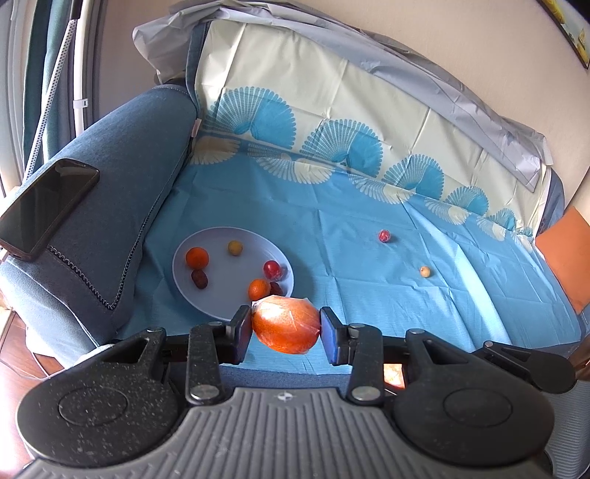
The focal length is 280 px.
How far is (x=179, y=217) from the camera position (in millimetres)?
512

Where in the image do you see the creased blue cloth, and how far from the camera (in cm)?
(368,287), 52.4 cm

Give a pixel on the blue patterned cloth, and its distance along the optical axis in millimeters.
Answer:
(350, 265), 558 millimeters

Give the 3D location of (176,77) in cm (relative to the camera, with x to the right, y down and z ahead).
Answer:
(-33.2, -50.5, 66.0)

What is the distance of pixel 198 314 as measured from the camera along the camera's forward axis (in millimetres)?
363

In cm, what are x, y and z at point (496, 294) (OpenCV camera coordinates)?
(63.6, 14.6, 64.4)

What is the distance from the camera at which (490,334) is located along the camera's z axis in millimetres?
507

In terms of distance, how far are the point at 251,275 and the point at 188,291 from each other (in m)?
0.11

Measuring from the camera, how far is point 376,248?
629 millimetres

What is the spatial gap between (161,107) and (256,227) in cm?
36.3

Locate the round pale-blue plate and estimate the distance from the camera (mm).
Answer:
(221, 309), 389 mm

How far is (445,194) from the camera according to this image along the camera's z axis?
91.4 centimetres

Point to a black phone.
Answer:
(48, 206)

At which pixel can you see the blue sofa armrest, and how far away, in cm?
(122, 177), 34.2 cm

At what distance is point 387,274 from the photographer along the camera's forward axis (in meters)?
0.57

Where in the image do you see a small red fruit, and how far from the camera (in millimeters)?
(384, 235), 641 millimeters

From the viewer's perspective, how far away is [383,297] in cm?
51.6

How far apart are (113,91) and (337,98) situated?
2.705 ft

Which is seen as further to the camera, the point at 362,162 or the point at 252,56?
the point at 362,162

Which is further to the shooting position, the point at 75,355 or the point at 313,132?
the point at 313,132

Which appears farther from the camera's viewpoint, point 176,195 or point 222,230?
point 176,195

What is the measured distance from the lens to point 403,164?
83.9 cm

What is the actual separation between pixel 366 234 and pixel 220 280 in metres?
0.38
